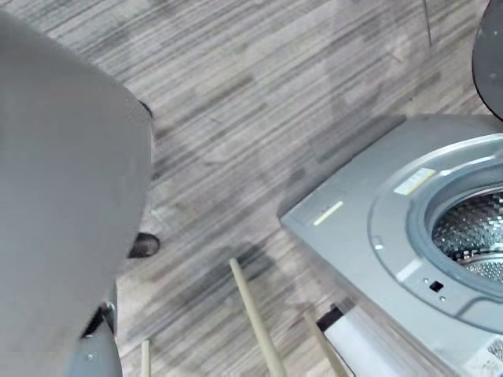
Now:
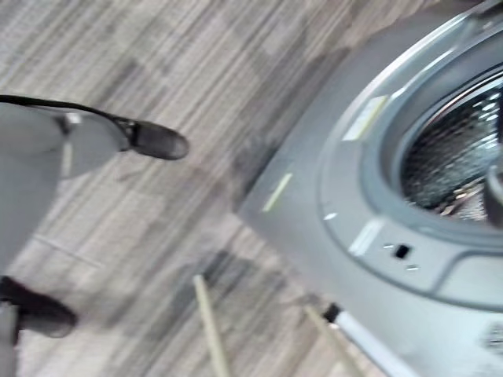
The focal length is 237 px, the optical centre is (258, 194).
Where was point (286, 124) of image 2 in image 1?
[340, 163]
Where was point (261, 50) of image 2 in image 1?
[342, 97]
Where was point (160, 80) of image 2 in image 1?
[264, 97]
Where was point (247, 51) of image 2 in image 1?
[332, 95]
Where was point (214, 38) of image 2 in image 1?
[312, 76]
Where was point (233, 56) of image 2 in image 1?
[320, 95]
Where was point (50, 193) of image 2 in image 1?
moved
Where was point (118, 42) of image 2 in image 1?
[244, 56]
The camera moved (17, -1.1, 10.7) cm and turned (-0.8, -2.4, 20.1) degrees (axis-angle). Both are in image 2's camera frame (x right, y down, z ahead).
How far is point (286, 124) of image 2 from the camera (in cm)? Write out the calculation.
In image 1: (340, 163)
Lens distortion: small
Without the rotation = (340, 163) rotated by (0.8, 2.4, -20.1) degrees = (335, 131)
Shift in x = 335 − 286 = 49 px
Pixels from centre = 335 − 258 = 77 px
Depth = (focal length × move right − pixels from centre × move ahead) ÷ shift = (237 × 17 − 77 × 10.7) ÷ 49 = (4029 − 823.9) ÷ 49 = 3205.1 ÷ 49 = 65.4 cm
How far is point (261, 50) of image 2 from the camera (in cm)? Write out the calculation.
In image 1: (342, 97)
Lens distortion: small
Without the rotation = (342, 97) rotated by (0.8, 2.4, -20.1) degrees = (314, 67)
Shift in x = 314 − 261 = 53 px
Pixels from centre = 314 − 258 = 56 px
Depth = (focal length × move right − pixels from centre × move ahead) ÷ shift = (237 × 17 − 56 × 10.7) ÷ 53 = (4029 − 599.2) ÷ 53 = 3429.8 ÷ 53 = 64.7 cm
